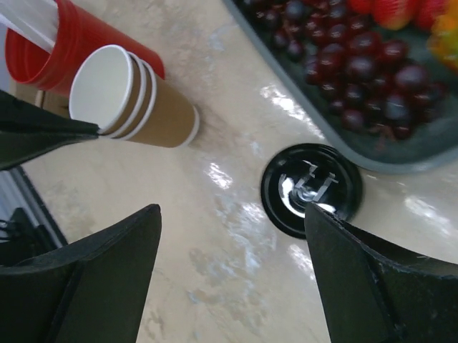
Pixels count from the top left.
The along-axis distance from the fingertips to the black lid works out to 4 inches.
The lateral move that lines the hand up with the grey fruit tray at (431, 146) is 7 inches right.
To line up with the black lid, the gripper must shift right.
The depth of the grey fruit tray is 10 inches.
